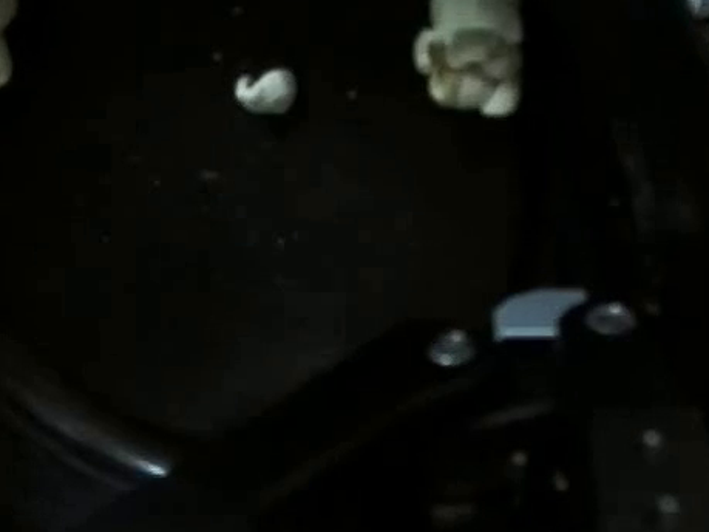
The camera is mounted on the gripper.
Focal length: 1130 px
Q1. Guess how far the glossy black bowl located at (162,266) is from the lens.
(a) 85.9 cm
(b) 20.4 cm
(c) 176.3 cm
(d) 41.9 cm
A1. b

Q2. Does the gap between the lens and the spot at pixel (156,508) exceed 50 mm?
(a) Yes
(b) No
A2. a

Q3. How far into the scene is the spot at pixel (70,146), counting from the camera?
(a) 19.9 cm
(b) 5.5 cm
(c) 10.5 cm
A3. a

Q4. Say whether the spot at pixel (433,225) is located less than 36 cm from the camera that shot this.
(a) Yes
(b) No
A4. a

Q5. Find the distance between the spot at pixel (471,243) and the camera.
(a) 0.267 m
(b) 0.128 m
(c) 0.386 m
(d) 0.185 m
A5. d

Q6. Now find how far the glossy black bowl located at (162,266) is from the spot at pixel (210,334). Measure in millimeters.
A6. 15 mm

